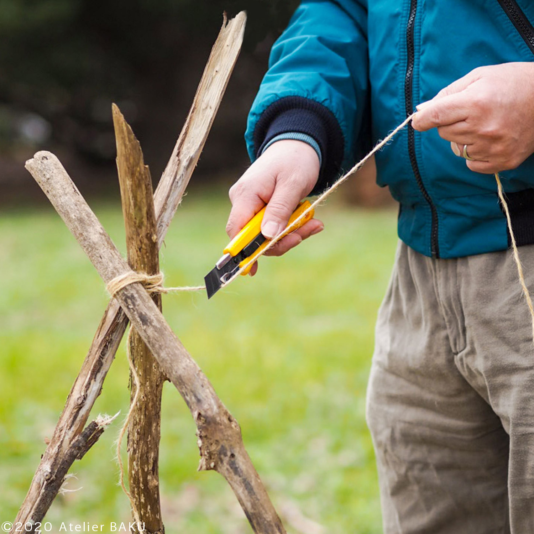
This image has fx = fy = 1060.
Work out how far the wooden stick located at (115,314) is from the camera's viewpoint. Answer in meters. No need to be exact. Answer in JSON.
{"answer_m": 1.4}
Work out how far the jacket cuff located at (308,126) is from the camera's viewpoint. Answer in meters. No need to be exact. Answer in JSON.
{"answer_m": 1.5}
I need to know: is the spot at (421,167) over 2.4 metres from the camera? Answer in JSON.
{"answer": false}
Guess how far the spot at (278,170) is from the lens. Answer in meters. No need to be exact. Answer in JSON.
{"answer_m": 1.4}
Need depth of the spot at (524,24) from the camera. Answer in meters. No need to be exact. Answer in JSON.
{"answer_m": 1.3}
Report the depth value at the spot at (304,220). Answer in meters. No need to be exact. Answer in JSON.
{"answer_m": 1.4}
